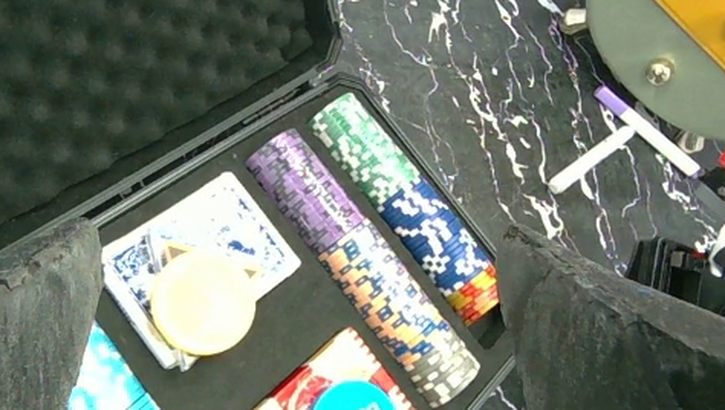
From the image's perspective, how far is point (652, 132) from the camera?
620 millimetres

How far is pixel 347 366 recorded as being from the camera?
0.35 m

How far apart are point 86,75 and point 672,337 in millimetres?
312

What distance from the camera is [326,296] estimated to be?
367 mm

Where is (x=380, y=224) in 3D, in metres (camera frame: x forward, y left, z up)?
(0.397, -0.010, -0.011)

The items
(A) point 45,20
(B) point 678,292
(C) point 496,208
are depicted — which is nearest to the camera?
(A) point 45,20

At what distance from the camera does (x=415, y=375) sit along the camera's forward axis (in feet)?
1.22

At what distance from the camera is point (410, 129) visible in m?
0.51

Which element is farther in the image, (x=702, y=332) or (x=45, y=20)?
(x=45, y=20)

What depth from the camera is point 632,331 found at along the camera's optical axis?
9.3cm

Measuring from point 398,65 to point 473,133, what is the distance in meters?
0.08

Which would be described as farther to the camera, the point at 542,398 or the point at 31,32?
the point at 31,32

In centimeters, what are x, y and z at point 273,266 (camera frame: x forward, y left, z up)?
(35.2, 4.8, -3.2)

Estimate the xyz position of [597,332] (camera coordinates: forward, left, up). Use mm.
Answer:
(104, -35, -19)

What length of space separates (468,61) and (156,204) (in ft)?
1.05

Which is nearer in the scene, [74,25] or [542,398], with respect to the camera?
[542,398]

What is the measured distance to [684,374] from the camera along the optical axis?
3.18 inches

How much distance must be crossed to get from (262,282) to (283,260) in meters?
0.02

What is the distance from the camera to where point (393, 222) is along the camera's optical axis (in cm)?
40.1

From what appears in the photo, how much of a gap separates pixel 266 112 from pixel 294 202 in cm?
6.3

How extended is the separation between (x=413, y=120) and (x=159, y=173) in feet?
0.73

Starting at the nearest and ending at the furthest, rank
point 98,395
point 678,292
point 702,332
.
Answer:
1. point 702,332
2. point 98,395
3. point 678,292

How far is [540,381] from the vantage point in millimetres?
127
